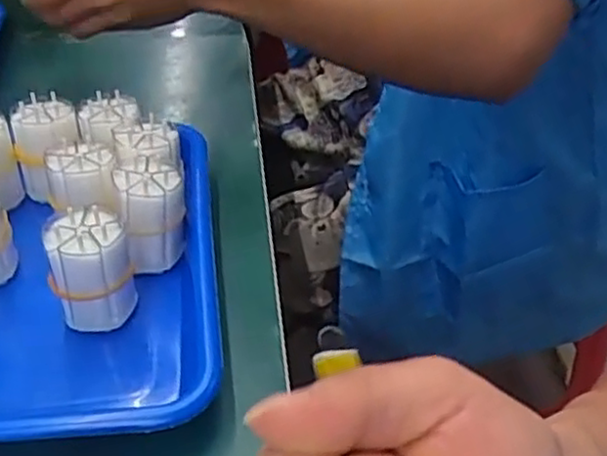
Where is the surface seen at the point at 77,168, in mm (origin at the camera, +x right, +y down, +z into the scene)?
(-124, -32, 386)

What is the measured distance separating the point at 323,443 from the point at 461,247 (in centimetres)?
56.6

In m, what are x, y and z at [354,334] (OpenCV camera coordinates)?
(0.057, 0.120, 0.800)

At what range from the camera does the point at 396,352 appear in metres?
0.828

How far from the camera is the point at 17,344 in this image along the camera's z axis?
0.379 m

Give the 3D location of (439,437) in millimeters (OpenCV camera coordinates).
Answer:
(40, 62, 209)

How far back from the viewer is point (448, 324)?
0.818 meters

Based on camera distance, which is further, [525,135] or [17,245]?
[525,135]

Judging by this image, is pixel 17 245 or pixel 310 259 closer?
pixel 17 245

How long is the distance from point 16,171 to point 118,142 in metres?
0.089

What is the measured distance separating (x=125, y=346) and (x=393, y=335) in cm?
48.9

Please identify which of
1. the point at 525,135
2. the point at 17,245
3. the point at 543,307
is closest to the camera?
the point at 17,245

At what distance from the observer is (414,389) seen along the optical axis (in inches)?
8.33

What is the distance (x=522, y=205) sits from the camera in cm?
70.6

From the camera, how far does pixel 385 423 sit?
20.5 centimetres

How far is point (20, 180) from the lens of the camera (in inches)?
17.89

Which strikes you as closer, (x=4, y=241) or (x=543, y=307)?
(x=4, y=241)

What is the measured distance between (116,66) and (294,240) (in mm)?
256

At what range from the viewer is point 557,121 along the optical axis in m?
0.674

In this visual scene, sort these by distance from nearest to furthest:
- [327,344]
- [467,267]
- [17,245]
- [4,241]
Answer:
[327,344] < [4,241] < [17,245] < [467,267]

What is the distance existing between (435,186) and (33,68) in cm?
42.2

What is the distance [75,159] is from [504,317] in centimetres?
59.4

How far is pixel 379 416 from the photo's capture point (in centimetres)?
20.5
